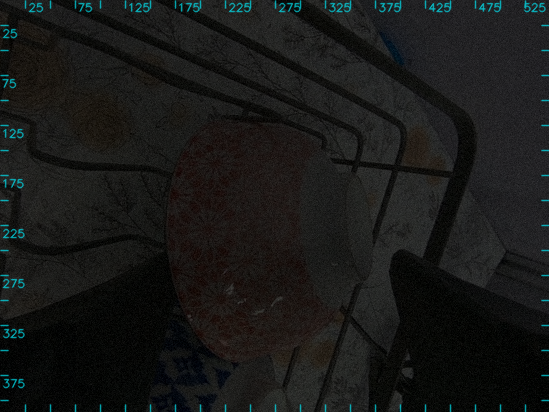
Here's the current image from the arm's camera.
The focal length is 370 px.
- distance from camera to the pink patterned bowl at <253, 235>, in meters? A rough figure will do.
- about 0.13 m
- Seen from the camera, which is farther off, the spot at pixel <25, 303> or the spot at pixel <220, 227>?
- the spot at pixel <25, 303>
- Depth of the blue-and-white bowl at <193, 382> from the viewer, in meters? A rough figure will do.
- about 0.15 m
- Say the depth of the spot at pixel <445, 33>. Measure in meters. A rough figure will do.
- about 0.25 m
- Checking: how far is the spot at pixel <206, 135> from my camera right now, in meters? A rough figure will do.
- about 0.15 m
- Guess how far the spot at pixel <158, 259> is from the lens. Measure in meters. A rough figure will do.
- about 0.13 m
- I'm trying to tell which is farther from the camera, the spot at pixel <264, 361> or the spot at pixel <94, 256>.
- the spot at pixel <94, 256>
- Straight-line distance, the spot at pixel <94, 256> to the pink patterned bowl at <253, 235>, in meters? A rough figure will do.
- about 0.12 m
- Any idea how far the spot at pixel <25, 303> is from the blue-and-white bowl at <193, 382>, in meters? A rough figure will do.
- about 0.11 m
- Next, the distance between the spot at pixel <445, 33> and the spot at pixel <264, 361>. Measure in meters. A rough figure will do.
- about 0.24 m
